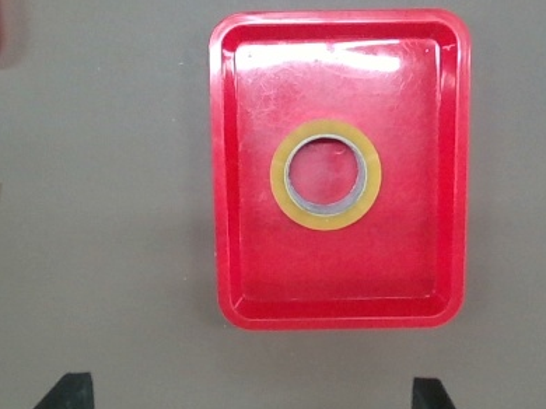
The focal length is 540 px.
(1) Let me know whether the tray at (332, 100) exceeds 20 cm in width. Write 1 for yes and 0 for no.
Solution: 1
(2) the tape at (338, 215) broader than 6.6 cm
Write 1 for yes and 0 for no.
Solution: 1
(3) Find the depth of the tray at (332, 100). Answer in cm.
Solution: Maybe 58.0 cm.
